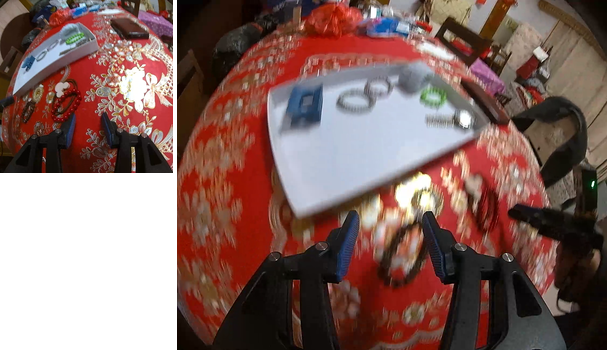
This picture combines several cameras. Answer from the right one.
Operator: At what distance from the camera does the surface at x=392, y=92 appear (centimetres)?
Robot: 27.9
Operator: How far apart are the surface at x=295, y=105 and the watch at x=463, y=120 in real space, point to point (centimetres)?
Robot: 28.0
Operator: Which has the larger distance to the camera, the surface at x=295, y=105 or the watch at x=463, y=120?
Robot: watch at x=463, y=120
